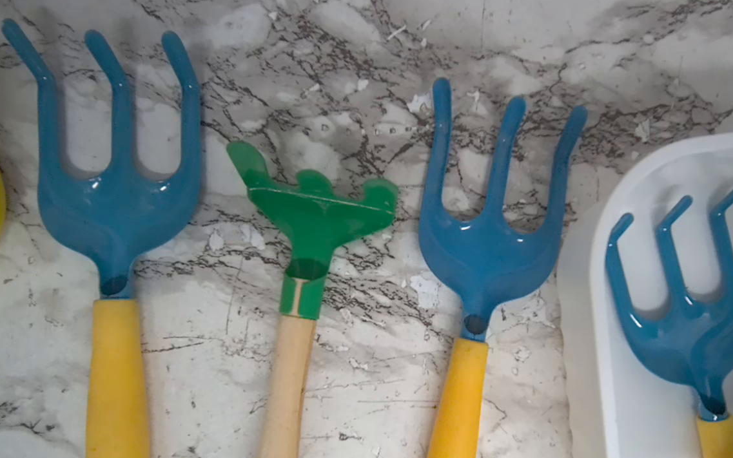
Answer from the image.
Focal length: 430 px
Going straight from the surface at x=179, y=278 to the surface at x=198, y=450 covers 8.0 centimeters.
Between the surface at x=120, y=116 and the surface at x=312, y=57, the distance is 9.5 centimeters.
The segment joining the surface at x=706, y=24 and the surface at x=129, y=399 has a length of 34.5 centimeters.
